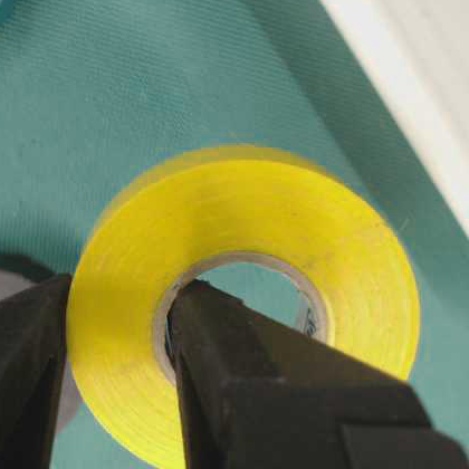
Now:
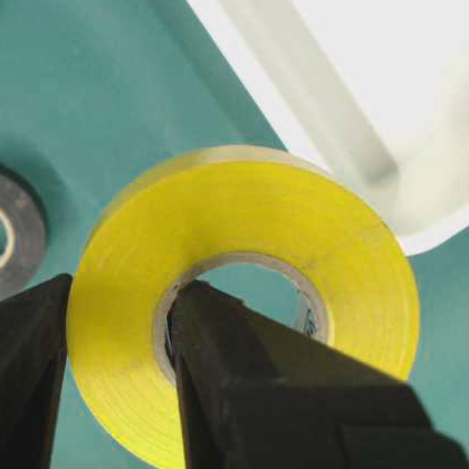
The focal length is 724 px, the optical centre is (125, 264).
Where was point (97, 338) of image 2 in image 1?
moved
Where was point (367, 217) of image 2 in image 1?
moved
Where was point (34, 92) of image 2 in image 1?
[77, 154]
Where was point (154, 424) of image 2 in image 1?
moved
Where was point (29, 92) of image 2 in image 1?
[71, 154]
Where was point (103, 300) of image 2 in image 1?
moved
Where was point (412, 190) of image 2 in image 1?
out of view
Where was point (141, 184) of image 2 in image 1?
moved
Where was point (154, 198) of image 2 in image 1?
moved
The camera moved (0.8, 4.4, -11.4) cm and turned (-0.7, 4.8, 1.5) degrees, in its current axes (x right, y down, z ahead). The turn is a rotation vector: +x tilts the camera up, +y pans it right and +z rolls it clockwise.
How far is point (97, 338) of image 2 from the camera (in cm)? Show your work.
Same point in image 1: it moved, so can't triangulate
Depth: about 14.2 cm
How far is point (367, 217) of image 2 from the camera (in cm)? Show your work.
Same point in image 1: it moved, so can't triangulate
Depth: about 13.3 cm
